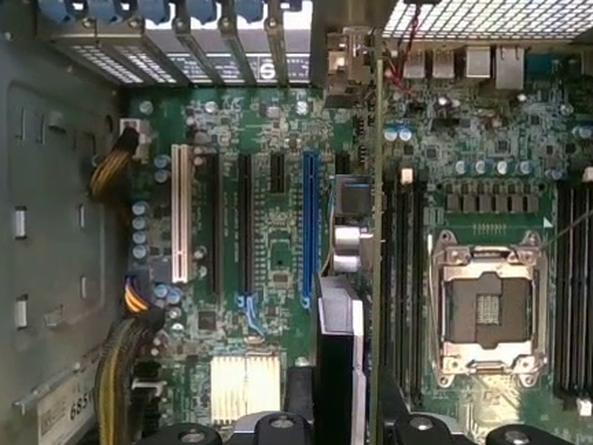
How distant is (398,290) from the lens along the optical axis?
34.6cm

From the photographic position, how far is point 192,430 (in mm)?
107

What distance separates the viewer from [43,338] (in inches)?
9.97

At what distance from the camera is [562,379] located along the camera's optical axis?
13.74 inches

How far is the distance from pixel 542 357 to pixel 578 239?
0.08 m

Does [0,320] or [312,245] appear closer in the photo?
[0,320]

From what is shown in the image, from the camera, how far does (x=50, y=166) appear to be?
257mm

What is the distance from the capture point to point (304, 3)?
9.10 inches

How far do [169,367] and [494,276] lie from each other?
21.8 centimetres

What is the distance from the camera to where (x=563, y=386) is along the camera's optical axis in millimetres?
349

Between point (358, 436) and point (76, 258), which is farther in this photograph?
point (76, 258)

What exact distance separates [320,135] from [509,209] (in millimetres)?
129

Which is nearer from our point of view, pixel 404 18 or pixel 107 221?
pixel 404 18

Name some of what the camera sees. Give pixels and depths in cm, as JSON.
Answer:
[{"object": "gpu", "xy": [342, 350], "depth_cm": 12.8}]

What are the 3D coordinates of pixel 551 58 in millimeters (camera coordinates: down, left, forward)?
(-103, -160, 335)

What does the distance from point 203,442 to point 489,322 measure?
28.5 cm

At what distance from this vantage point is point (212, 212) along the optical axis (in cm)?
34.6

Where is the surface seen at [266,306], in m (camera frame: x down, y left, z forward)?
(0.054, 0.019, 0.350)
